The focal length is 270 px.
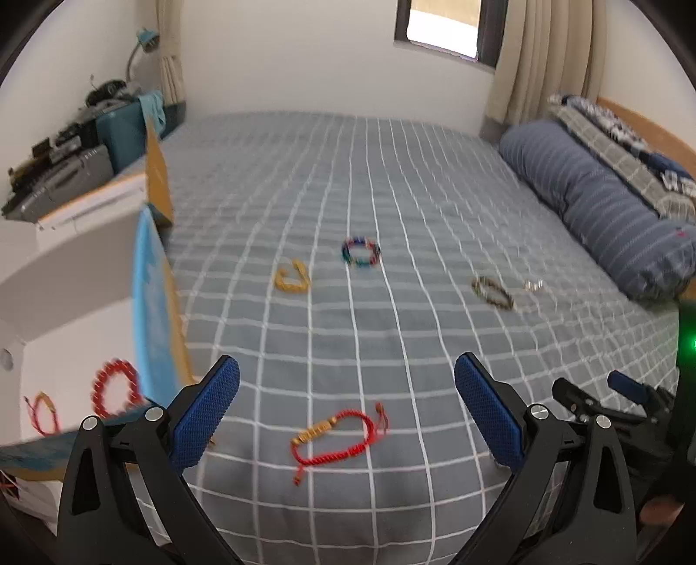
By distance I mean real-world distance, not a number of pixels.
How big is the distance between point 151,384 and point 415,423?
21.3 centimetres

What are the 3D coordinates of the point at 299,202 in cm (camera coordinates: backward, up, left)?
(-50.0, 16.2, 9.2)

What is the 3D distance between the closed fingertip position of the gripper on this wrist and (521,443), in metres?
0.09

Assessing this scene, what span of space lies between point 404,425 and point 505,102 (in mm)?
1256

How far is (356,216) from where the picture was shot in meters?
0.48

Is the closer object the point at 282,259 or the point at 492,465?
the point at 492,465

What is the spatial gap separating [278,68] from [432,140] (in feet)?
2.40

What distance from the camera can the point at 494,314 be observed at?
32.1 centimetres

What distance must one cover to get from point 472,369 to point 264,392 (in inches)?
7.68

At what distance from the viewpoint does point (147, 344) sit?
0.13 meters

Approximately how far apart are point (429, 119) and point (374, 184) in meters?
0.73

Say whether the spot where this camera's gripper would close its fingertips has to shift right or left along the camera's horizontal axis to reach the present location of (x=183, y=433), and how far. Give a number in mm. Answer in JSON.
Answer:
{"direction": "left", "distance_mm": 49}

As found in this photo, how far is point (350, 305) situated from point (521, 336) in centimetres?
23.5

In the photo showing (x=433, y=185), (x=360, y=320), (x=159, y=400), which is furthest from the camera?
(x=433, y=185)

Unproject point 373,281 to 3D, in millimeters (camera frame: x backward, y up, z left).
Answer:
(-344, 6, -35)

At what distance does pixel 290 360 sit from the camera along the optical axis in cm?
25.5

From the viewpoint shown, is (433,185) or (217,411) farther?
(433,185)

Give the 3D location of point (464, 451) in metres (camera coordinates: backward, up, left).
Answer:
(-0.193, -0.152, -0.108)

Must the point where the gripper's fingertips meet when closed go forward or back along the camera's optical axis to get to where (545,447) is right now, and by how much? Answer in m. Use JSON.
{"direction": "back", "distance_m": 0.084}

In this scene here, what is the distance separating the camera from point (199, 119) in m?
0.92

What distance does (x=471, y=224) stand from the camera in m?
0.52

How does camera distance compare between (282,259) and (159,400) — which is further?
(282,259)

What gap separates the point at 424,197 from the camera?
0.59 meters

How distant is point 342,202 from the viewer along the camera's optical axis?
0.52m

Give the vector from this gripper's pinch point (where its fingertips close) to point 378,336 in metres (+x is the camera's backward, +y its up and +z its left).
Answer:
(-0.155, -0.020, -0.035)

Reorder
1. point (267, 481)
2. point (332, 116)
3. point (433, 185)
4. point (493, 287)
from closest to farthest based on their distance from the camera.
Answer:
point (267, 481) → point (493, 287) → point (433, 185) → point (332, 116)

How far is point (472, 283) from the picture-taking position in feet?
1.19
